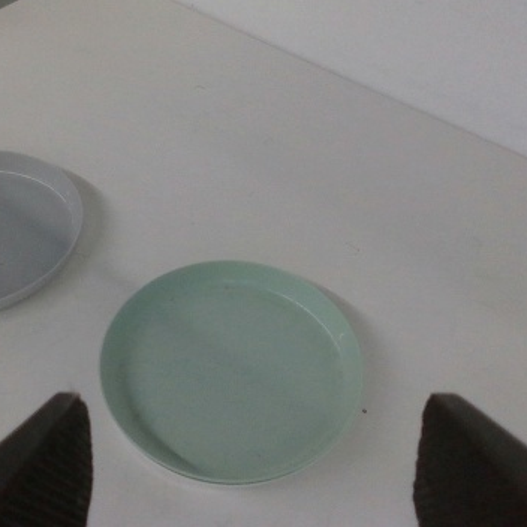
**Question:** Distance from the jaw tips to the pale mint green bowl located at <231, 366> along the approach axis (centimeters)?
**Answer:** around 33.4 centimeters

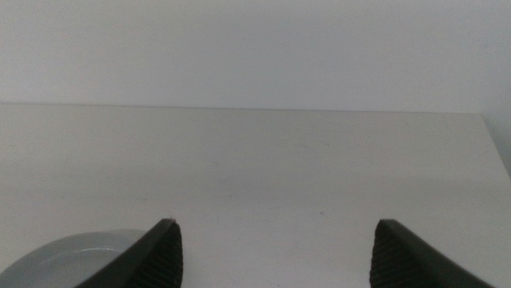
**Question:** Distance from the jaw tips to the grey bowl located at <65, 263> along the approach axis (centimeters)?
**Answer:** around 26.3 centimeters

